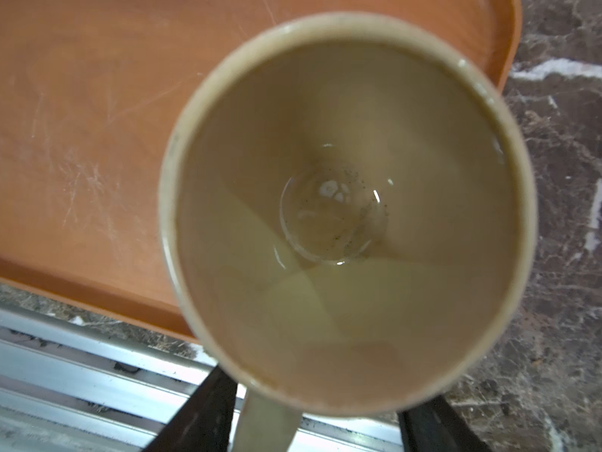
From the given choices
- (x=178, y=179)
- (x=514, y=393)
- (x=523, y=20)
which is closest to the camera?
(x=178, y=179)

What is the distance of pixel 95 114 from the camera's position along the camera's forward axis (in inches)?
5.75

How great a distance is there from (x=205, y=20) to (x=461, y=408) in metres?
0.261

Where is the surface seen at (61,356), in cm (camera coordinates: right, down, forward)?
(-15.1, 7.7, 16.7)

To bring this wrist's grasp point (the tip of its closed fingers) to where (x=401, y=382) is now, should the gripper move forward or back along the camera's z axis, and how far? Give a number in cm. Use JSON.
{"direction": "back", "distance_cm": 3.3}

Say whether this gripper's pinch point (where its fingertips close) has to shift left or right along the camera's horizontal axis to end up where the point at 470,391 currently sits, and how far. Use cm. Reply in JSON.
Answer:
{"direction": "right", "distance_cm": 10.3}

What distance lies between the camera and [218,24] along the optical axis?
0.138m

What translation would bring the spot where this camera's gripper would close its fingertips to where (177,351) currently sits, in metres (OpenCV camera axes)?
(-0.080, 0.022, 0.067)

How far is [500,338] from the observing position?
0.150 m

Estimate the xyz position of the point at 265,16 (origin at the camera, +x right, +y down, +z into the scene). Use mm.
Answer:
(-18, -104, 136)

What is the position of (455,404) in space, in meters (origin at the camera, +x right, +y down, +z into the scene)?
(0.097, 0.106, 0.156)

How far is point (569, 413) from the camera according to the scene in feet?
0.498

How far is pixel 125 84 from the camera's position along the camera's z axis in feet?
0.471

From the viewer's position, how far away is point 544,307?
0.146 meters

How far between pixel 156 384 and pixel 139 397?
14 mm

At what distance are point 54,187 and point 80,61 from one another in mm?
66

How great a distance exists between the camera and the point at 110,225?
0.497 ft

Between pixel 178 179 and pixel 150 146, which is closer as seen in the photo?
pixel 178 179

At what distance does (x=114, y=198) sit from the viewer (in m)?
0.150

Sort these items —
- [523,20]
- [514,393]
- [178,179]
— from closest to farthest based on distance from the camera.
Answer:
[178,179] < [523,20] < [514,393]

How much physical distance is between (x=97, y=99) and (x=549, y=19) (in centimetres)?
25.0

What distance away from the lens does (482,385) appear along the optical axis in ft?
0.502

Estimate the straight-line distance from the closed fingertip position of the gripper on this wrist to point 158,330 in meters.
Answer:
0.095

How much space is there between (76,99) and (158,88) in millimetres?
46

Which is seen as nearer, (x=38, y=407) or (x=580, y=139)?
(x=580, y=139)

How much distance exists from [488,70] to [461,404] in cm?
18.4

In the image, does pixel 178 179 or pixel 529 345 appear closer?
pixel 178 179
